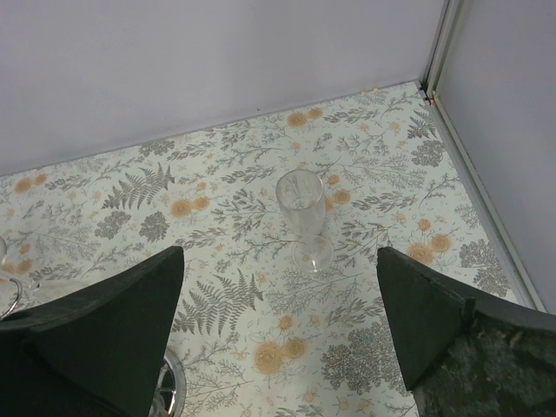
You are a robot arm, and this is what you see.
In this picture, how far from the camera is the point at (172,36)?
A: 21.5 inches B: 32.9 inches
A
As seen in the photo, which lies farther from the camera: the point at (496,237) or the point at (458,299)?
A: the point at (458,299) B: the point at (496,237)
B
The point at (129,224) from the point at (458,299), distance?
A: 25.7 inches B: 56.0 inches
A
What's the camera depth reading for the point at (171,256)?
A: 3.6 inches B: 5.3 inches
B
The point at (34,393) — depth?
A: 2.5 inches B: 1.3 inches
A
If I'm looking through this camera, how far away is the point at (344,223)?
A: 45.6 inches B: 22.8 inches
B
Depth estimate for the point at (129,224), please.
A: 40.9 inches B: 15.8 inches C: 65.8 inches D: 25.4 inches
D
